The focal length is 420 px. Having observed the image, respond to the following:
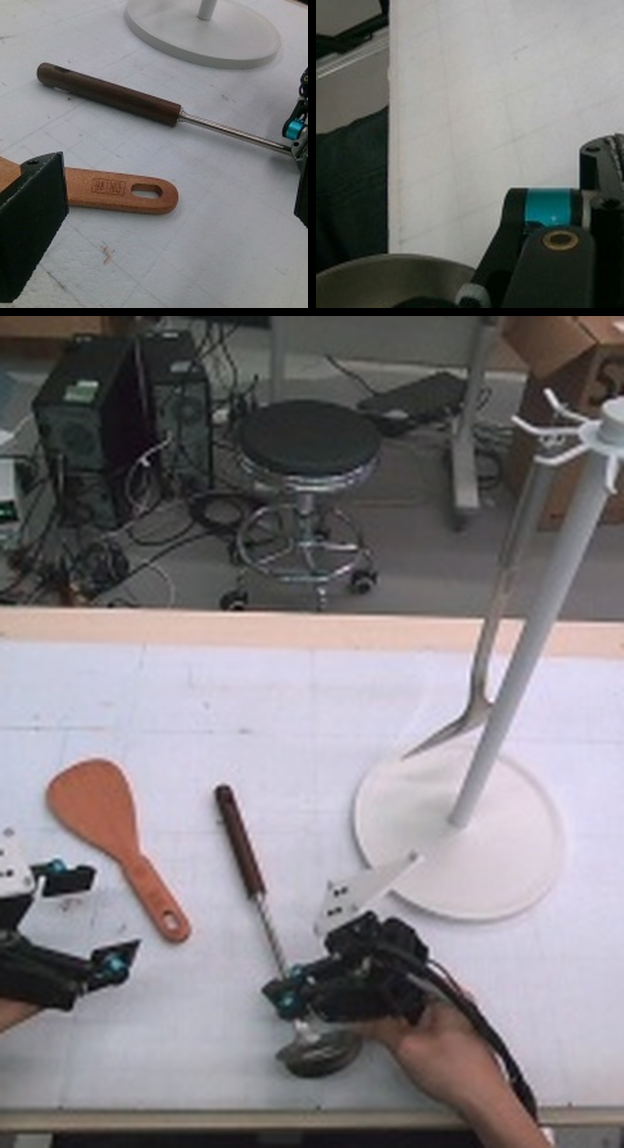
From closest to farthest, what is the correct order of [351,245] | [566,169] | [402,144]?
[566,169] → [402,144] → [351,245]

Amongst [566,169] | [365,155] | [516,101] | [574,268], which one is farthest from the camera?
[365,155]

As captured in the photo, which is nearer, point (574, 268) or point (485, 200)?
point (574, 268)

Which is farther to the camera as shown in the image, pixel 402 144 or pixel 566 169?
pixel 402 144

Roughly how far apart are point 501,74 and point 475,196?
0.166ft

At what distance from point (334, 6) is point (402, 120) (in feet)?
5.810

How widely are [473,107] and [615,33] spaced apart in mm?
59

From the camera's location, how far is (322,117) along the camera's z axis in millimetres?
1432

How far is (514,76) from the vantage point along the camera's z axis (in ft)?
0.523

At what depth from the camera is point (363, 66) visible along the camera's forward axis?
1.462 m

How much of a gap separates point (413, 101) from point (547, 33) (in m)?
0.061

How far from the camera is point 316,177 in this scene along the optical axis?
0.973 feet

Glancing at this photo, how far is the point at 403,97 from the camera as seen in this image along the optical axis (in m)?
0.187

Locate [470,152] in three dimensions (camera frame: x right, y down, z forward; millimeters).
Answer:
(1, -1, 153)

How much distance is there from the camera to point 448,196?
0.485ft

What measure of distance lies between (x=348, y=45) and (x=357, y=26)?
0.240 ft

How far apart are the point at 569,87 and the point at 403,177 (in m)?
0.068

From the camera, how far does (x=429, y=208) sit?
0.493 ft

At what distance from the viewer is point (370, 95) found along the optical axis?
4.449 feet

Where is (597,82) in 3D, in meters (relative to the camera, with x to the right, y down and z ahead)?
(0.043, -0.024, 0.137)

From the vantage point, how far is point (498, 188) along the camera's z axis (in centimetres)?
13.8

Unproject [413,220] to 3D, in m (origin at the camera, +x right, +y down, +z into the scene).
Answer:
(-0.018, 0.022, 0.151)

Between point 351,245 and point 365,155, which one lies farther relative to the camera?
point 365,155
